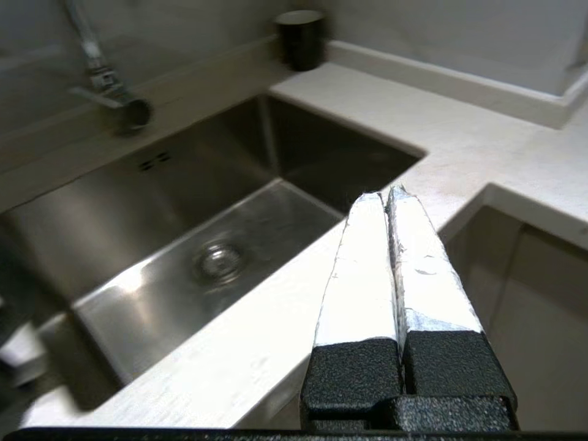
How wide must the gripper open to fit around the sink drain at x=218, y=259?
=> Best guess: 8.5 cm.
